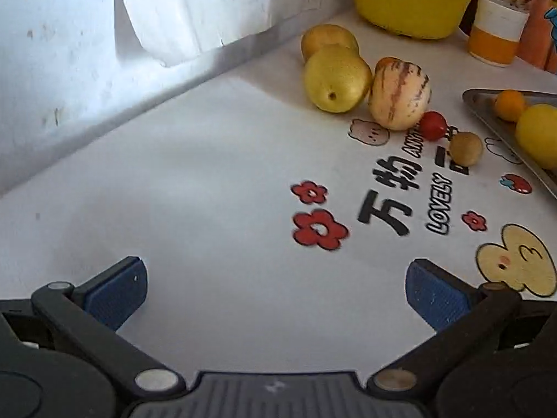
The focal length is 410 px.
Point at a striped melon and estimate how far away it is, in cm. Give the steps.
Pixel: (402, 85)
Edges: (390, 130), (409, 62)
Size in the image = sqrt((409 - 390)^2 + (130 - 62)^2) = 71 px
Physical size ≈ 5.4 cm
Distance from the camera = focal length * physical size / size in the image = 410 * 5.4 / 71 = 31.2 cm
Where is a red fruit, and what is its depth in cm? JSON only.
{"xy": [432, 126], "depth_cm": 30.6}
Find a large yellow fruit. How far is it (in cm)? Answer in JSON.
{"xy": [548, 135], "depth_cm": 27.9}
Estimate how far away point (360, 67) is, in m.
0.303
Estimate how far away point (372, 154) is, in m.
0.285
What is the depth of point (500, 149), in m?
0.322
